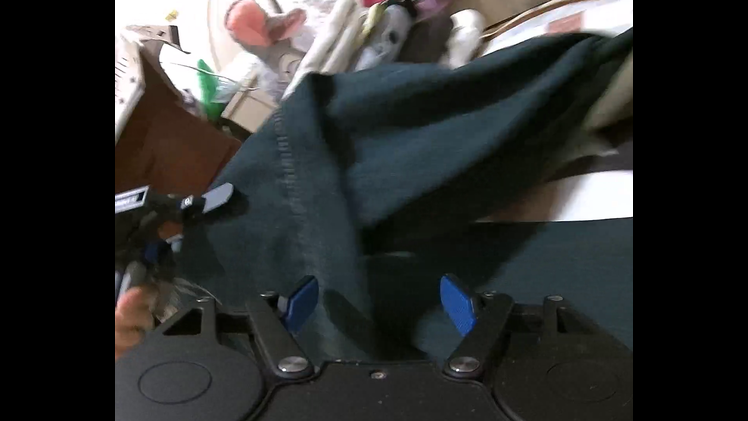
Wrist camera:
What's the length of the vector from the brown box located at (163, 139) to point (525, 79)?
About 74.1 cm.
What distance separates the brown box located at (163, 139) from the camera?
About 56.6 cm.
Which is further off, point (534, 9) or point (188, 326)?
Point (534, 9).
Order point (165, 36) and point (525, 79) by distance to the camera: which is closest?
Point (525, 79).
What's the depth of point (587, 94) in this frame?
About 16.0 cm.
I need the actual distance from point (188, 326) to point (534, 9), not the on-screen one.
About 55.5 cm.
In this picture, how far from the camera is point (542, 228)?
About 19.0 cm.
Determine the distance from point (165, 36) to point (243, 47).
About 22.4 cm.
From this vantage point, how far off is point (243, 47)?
About 52.8 cm.
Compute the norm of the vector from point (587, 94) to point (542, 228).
About 10.8 cm.
